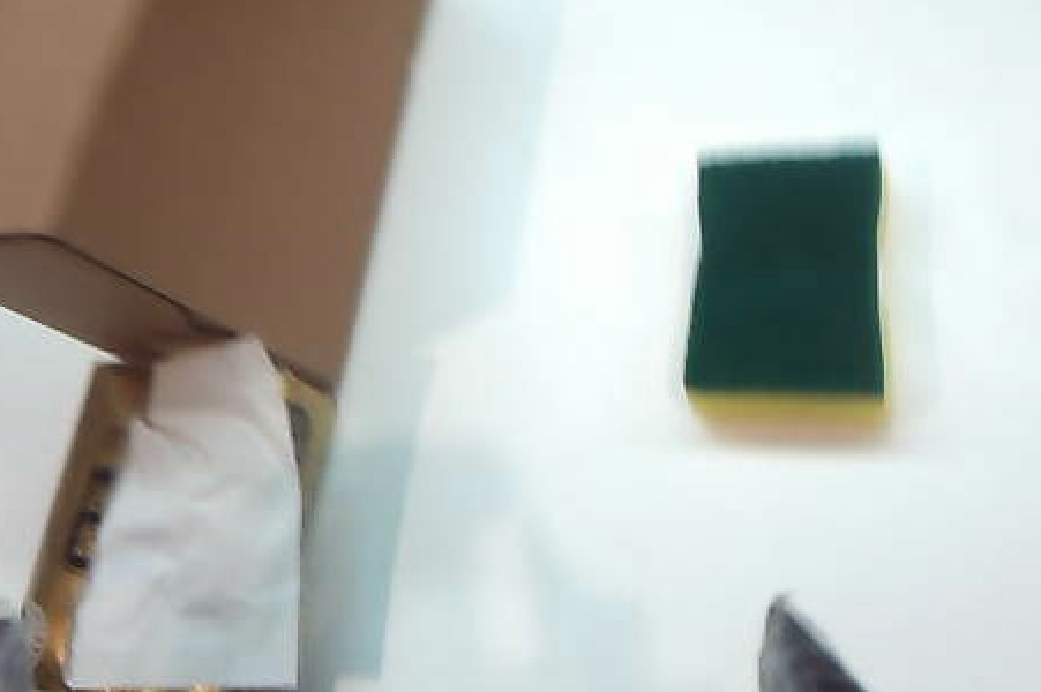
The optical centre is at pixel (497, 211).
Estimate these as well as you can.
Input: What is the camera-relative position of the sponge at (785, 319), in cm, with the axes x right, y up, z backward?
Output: [10.5, -3.9, -38.2]
